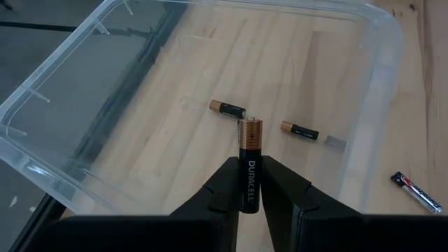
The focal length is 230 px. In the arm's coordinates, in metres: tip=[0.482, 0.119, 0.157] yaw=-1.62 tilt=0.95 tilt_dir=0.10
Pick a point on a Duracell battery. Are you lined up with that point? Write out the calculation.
Duracell battery: at (250, 125)
Going straight down, the gripper lands at: (246, 167)
Error right in the picture ≈ 0.006 m
Error up in the picture ≈ 0.008 m
Picture right, in the arm's axes = (cos(yaw), sin(yaw)) = (cos(-1.62), sin(-1.62)) = (-0.049, -0.999)
Picture up, in the arm's axes = (-sin(yaw), cos(yaw)) = (0.999, -0.049)
Move = error right * picture right + error up * picture up = 0.006 * (-0.049, -0.999) + 0.008 * (0.999, -0.049) = (0.008, -0.006) m
Goal = tip + move = (0.482, 0.119) + (0.008, -0.006) = (0.490, 0.113) m
Distance to move = sqrt(0.008^2 + (-0.006)^2) = 0.010 m
Lined up (within 0.02 m)? 0.010 < 0.02, so yes
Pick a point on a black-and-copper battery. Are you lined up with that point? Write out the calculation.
Black-and-copper battery: at (288, 127)
Going straight down, the gripper lands at: (246, 167)
Error right in the picture ≈ 0.039 m
Error up in the picture ≈ 0.105 m
Picture right, in the arm's axes = (cos(yaw), sin(yaw)) = (cos(-1.62), sin(-1.62)) = (-0.049, -0.999)
Picture up, in the arm's axes = (-sin(yaw), cos(yaw)) = (0.999, -0.049)
Move = error right * picture right + error up * picture up = 0.039 * (-0.049, -0.999) + 0.105 * (0.999, -0.049) = (0.103, -0.044) m
Goal = tip + move = (0.482, 0.119) + (0.103, -0.044) = (0.585, 0.075) m
Distance to move = sqrt(0.103^2 + (-0.044)^2) = 0.112 m
Lined up (within 0.02 m)? 0.112 >= 0.02, so no
